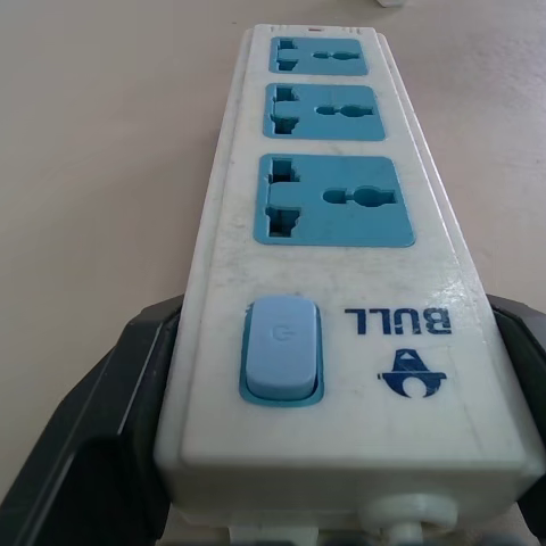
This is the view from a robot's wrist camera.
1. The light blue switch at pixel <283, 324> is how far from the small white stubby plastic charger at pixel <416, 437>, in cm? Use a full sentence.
The distance from the small white stubby plastic charger at pixel <416, 437> to the light blue switch at pixel <283, 324> is 2.6cm.
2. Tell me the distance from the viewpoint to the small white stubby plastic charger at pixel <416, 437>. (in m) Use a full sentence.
The estimated depth of the small white stubby plastic charger at pixel <416, 437> from the camera is 0.064m.
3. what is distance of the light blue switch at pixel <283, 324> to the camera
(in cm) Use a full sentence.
Seen from the camera, the light blue switch at pixel <283, 324> lies at a depth of 7.2cm.
